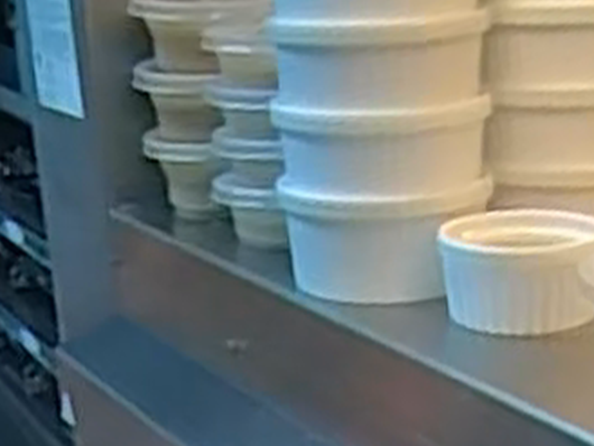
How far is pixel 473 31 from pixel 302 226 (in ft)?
0.317

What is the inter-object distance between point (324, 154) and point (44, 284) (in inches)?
38.49

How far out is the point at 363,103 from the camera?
19.65 inches

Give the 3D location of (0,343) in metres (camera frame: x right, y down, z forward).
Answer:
(-0.333, 0.137, 1.601)

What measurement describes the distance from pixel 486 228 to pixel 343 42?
0.280ft

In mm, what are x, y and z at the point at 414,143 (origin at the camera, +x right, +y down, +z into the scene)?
(42, -28, 501)

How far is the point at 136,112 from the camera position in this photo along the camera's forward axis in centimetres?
69.7

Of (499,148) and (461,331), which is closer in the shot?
(461,331)

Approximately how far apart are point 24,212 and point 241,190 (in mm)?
749

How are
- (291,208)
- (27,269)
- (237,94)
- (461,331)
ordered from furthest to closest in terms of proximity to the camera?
1. (27,269)
2. (237,94)
3. (291,208)
4. (461,331)

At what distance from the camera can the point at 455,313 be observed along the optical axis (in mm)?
490

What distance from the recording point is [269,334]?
565 millimetres

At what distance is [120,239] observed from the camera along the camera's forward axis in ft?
2.299

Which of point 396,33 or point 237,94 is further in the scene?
point 237,94

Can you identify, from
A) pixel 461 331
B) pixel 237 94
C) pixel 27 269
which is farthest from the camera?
pixel 27 269

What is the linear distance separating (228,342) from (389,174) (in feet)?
0.437

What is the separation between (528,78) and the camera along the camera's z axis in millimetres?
541

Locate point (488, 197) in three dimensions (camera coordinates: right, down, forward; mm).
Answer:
(71, -9, 522)

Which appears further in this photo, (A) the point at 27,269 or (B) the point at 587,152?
(A) the point at 27,269

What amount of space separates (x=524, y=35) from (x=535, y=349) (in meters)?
0.133

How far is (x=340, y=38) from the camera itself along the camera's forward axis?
49.9cm

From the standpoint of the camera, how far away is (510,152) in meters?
0.542

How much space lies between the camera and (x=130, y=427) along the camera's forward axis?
62.0cm
